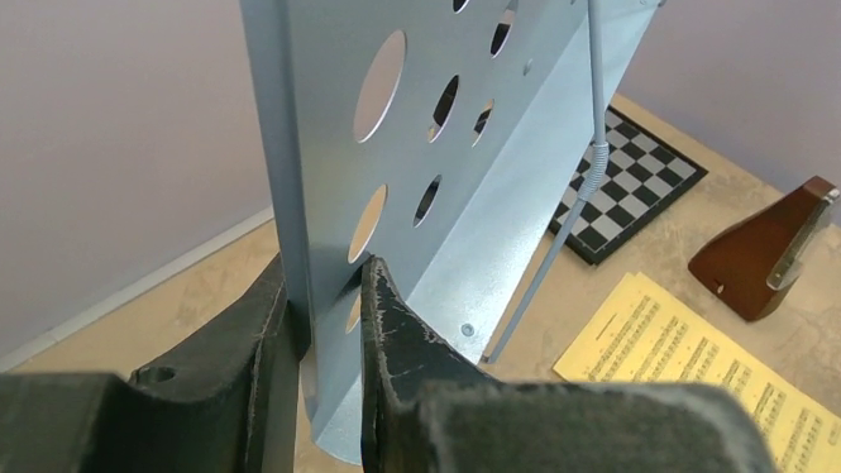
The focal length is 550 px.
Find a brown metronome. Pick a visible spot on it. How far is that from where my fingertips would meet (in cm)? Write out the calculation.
Where the fingertips would meet: at (329, 263), depth ≈ 14.8 cm
Brown metronome: at (746, 267), depth ≈ 70.9 cm
Ahead = object depth - fingertip depth = 70.9 - 14.8 = 56.1 cm
Right of the fingertips ≈ 52.0 cm
Down from the fingertips ≈ 9.9 cm
Total distance = √(ahead² + right² + down²) = √(56.1² + 52.0² + 9.9²) = 77.1 cm
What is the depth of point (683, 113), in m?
1.00
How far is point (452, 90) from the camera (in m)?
0.16
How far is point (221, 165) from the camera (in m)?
0.71
